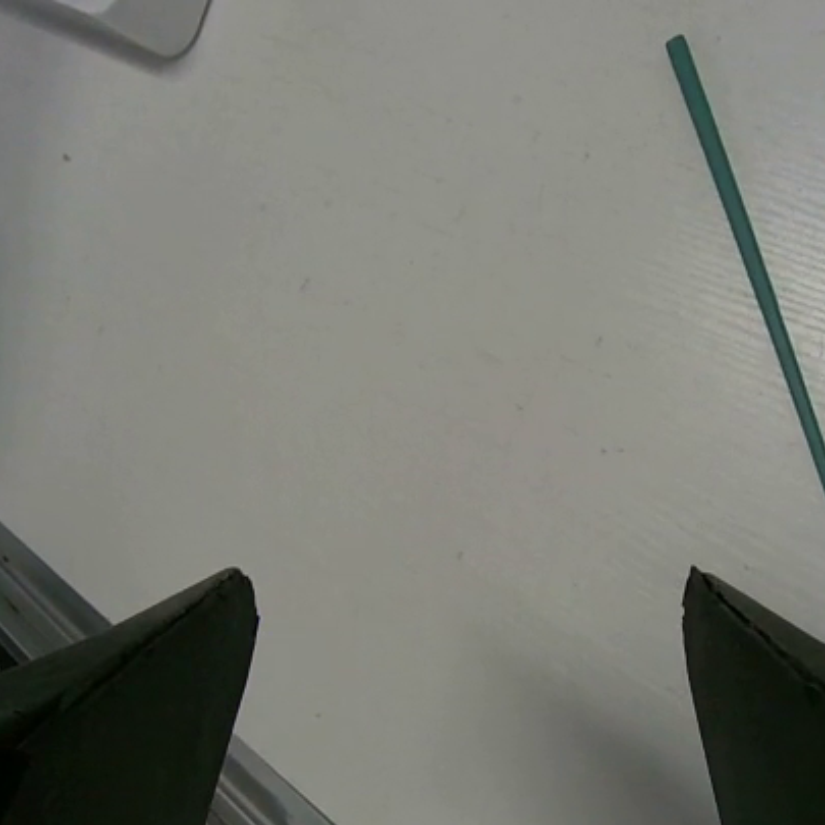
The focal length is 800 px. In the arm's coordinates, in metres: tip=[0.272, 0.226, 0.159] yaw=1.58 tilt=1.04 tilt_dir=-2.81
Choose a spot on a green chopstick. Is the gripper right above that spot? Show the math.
Green chopstick: at (679, 51)
Spot straight below the gripper: (680, 576)
Gap right in the picture ≈ 0.004 m
Gap up in the picture ≈ 0.183 m
Picture right, in the arm's axes = (cos(yaw), sin(yaw)) = (cos(1.58), sin(1.58)) = (-0.009, 1.000)
Picture up, in the arm's axes = (-sin(yaw), cos(yaw)) = (-1.000, -0.009)
Move = gap right · picture right + gap up · picture up = 0.004 · (-0.009, 1.000) + 0.183 · (-1.000, -0.009) = (-0.183, 0.002) m
Target = tip + move = (0.272, 0.226) + (-0.183, 0.002) = (0.089, 0.228) m
Length of the move = √((-0.183)² + 0.002²) = 0.183 m
Lined up (within 0.02 m)? 0.183 ≥ 0.02, so no
